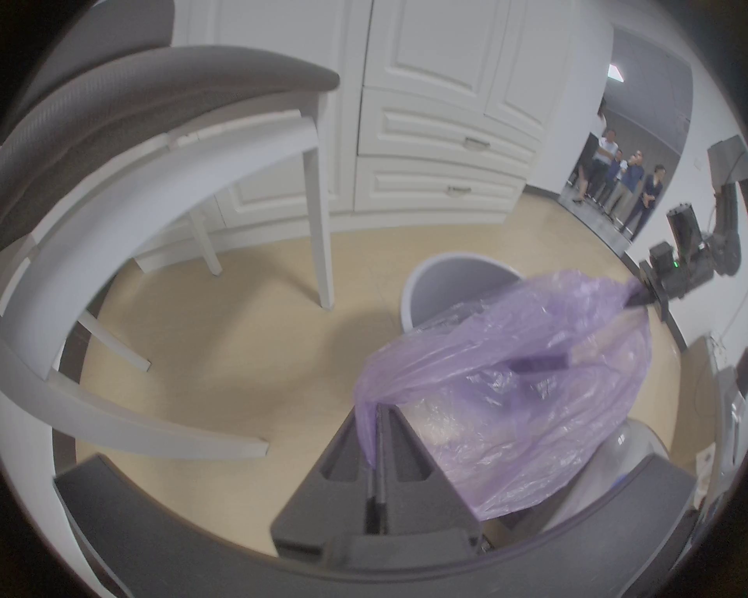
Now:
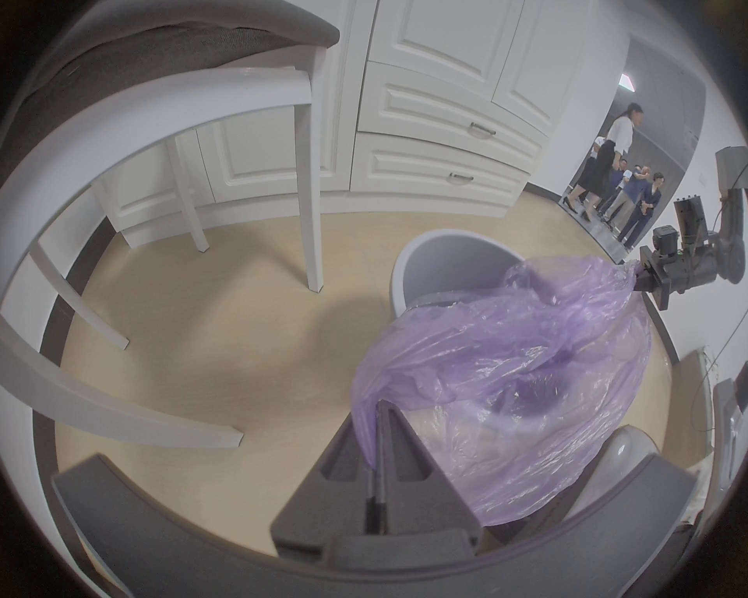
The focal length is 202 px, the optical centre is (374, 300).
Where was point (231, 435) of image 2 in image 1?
[257, 445]
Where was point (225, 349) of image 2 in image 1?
[247, 366]
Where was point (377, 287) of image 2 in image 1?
[385, 301]
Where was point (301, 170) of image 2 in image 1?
[312, 204]
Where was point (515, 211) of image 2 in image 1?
[514, 214]
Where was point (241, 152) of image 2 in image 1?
[249, 179]
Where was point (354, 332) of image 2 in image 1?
[366, 346]
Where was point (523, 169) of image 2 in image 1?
[518, 175]
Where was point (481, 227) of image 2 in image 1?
[481, 235]
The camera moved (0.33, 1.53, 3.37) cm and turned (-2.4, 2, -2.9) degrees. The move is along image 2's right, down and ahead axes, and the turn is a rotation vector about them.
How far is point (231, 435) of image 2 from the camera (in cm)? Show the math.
Same point in image 1: (257, 445)
Lens distortion: too large to triangulate
Estimated depth ≈ 21.8 cm
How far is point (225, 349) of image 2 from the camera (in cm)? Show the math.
Same point in image 1: (247, 366)
Lens distortion: too large to triangulate
Estimated depth ≈ 33.0 cm
